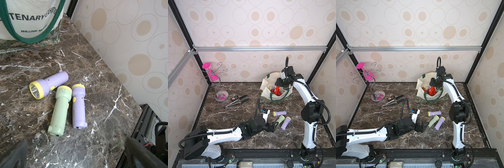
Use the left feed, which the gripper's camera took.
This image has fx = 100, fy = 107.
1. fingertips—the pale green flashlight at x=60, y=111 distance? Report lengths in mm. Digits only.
158
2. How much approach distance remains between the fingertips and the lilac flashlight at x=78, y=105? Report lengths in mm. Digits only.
169
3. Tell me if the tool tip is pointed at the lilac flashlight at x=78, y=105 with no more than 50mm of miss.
no
